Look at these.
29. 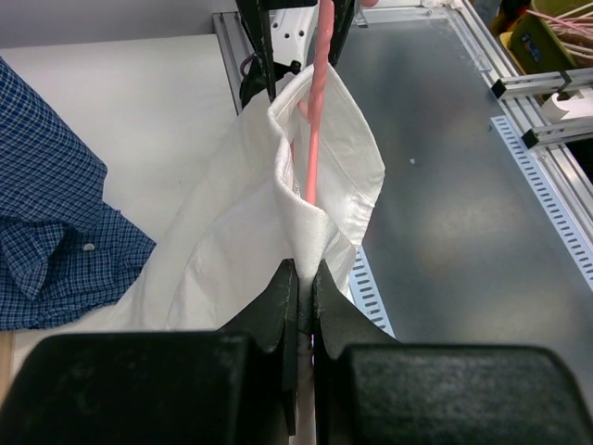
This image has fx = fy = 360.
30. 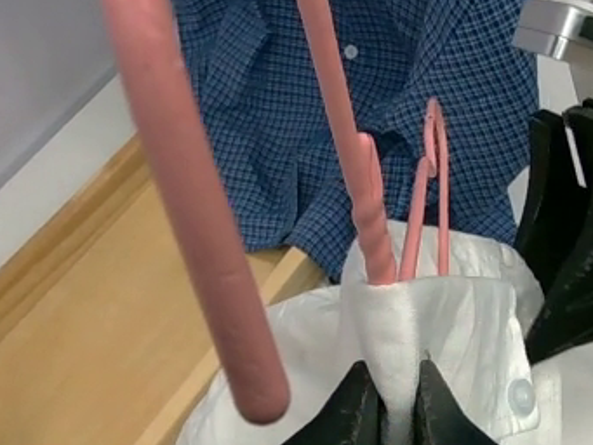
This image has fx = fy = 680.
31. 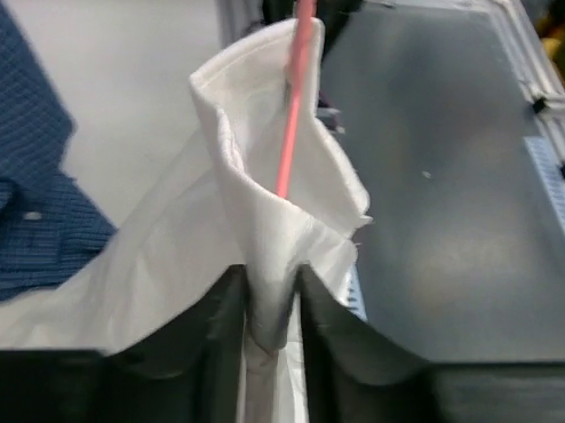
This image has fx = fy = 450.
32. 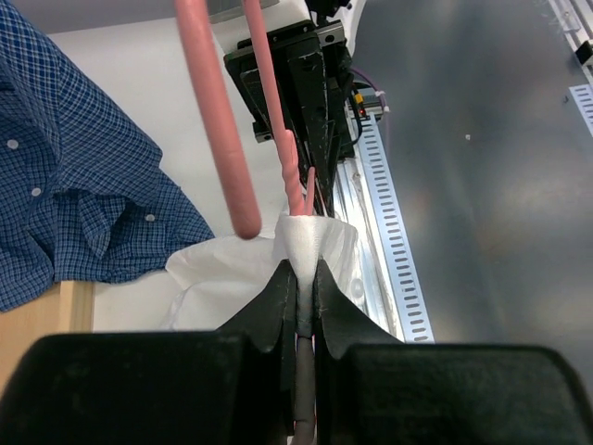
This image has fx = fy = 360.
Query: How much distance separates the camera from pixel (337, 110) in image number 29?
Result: Approximately 0.178 meters
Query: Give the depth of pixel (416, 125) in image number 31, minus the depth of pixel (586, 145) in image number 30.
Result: 0.362 meters
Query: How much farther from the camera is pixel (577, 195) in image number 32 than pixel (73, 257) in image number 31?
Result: 0.079 meters
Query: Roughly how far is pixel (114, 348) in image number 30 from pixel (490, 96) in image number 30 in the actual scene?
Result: Approximately 0.388 meters
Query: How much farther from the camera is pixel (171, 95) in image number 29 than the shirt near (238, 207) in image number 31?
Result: 0.478 meters
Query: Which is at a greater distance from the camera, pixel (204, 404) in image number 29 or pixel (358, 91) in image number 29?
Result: Pixel (358, 91) in image number 29
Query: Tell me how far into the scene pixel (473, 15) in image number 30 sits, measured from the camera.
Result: Approximately 0.429 meters
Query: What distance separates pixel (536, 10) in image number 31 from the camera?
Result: Approximately 1.762 meters
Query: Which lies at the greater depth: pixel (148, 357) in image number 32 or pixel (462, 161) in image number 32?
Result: Pixel (462, 161) in image number 32
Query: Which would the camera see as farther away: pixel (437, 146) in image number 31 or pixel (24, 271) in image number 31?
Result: Pixel (437, 146) in image number 31
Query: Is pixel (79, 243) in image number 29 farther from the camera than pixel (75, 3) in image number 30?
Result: No
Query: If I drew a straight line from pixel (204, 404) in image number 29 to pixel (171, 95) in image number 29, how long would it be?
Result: Approximately 0.666 meters
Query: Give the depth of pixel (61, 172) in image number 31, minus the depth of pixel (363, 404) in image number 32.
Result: 0.482 meters
